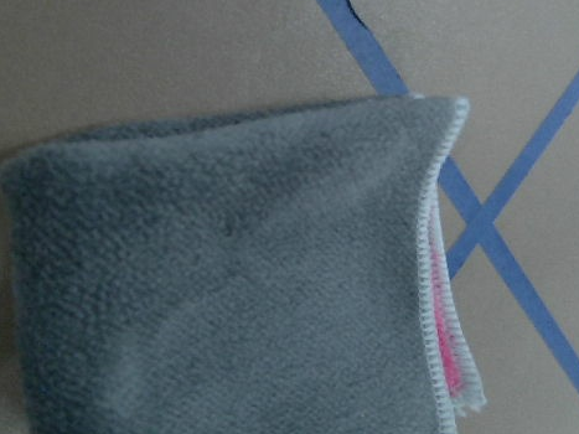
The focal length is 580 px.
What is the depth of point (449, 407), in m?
0.199
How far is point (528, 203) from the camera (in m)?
0.232
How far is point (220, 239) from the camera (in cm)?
14.7
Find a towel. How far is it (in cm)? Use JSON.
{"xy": [232, 289], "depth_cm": 15.3}
